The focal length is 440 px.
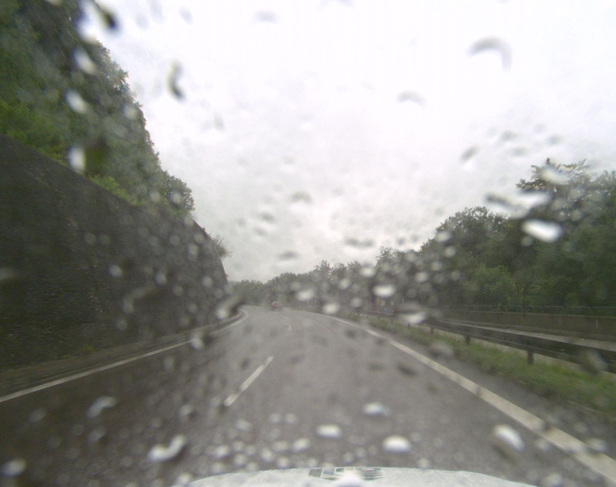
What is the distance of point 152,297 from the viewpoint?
64.8 ft

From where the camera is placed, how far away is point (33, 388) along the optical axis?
28.1 ft

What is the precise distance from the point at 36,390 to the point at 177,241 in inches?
782

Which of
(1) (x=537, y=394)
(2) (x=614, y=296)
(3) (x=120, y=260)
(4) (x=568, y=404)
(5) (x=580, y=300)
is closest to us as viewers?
(4) (x=568, y=404)

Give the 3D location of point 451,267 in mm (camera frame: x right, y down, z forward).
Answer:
(16259, 2891, 48412)

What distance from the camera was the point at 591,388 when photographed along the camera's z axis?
5721 mm

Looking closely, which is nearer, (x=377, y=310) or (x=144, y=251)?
(x=144, y=251)

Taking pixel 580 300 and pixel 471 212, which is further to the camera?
pixel 471 212

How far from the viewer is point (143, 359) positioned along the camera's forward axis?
12.5 m

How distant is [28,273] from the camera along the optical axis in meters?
11.9

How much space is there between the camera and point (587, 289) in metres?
28.6

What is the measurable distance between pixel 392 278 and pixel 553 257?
3747cm

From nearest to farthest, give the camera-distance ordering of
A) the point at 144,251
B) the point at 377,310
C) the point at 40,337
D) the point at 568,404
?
the point at 568,404
the point at 40,337
the point at 144,251
the point at 377,310

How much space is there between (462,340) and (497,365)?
4.62 m

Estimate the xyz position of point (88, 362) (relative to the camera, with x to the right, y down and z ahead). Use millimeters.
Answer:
(-5693, 3137, 11770)

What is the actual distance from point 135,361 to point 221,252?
51200mm

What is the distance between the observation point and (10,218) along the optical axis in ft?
39.6

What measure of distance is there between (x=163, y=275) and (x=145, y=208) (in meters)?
4.89

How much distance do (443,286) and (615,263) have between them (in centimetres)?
3202

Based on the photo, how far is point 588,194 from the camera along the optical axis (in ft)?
121

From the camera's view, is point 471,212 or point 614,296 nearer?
point 614,296

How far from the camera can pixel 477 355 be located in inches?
374

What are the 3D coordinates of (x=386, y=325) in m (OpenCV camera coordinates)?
(4.25, 4.32, 22.72)
